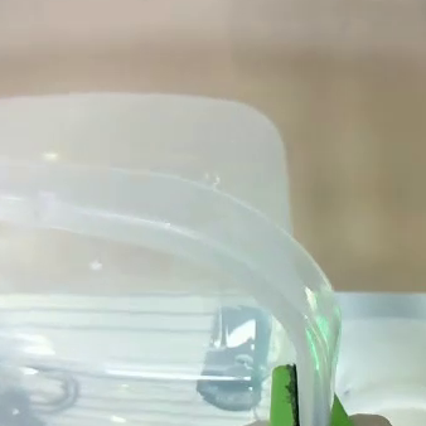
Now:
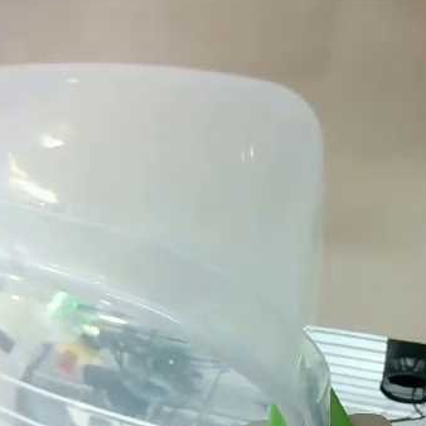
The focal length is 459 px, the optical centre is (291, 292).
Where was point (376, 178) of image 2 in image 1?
[62, 55]
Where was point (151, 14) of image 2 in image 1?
out of view
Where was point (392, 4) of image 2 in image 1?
out of view
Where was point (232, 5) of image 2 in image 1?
out of view
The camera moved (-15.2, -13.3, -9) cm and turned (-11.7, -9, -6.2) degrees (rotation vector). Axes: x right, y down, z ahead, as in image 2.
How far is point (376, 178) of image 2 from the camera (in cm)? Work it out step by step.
Match in image 1: (62, 55)
Lens distortion: too large to triangulate
Depth by eye: about 31.4 cm
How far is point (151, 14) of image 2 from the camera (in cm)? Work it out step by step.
Match in image 1: out of view, so can't triangulate
Depth by eye: about 25.1 cm
